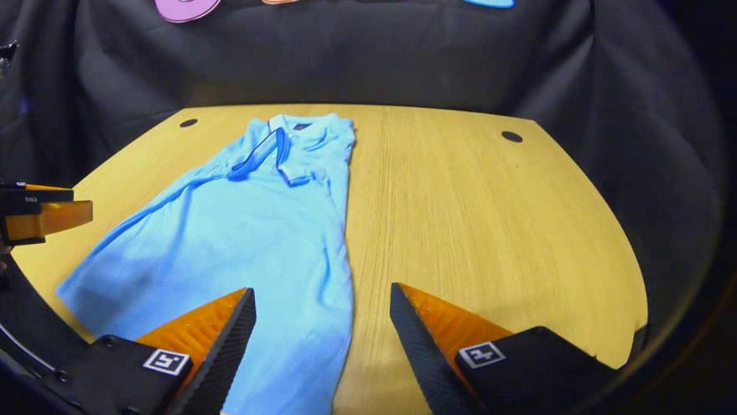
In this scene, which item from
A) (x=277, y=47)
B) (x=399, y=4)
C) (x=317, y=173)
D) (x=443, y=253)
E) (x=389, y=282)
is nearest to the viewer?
(x=389, y=282)

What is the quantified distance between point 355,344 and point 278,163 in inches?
13.25

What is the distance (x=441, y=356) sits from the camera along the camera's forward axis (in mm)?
83

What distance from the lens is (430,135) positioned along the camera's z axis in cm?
52.4

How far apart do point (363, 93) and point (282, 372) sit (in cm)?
67.8

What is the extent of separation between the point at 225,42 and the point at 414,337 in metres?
0.81

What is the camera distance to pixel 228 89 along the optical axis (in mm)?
636

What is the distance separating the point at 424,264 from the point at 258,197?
25.3cm

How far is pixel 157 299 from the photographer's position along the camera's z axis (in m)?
0.22

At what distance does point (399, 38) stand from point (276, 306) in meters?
0.65

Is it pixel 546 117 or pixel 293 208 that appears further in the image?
pixel 546 117

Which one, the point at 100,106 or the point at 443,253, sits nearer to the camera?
the point at 443,253

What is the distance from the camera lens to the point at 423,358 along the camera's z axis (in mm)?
92

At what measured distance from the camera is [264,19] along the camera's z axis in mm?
473

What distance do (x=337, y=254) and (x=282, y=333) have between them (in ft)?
0.37

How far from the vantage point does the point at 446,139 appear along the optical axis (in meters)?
0.51

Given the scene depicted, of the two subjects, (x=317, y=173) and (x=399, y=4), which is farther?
(x=399, y=4)

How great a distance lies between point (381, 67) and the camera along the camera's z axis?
1.899ft

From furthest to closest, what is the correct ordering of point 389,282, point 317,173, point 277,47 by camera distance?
point 277,47
point 317,173
point 389,282

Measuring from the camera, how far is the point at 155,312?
0.21 metres

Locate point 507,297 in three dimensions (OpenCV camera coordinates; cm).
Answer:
(15.6, 11.4, 25.1)

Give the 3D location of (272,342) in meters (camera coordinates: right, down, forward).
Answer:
(-0.082, 0.149, 0.213)

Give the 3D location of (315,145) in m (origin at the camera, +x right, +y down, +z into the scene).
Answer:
(-0.096, -0.129, 0.474)
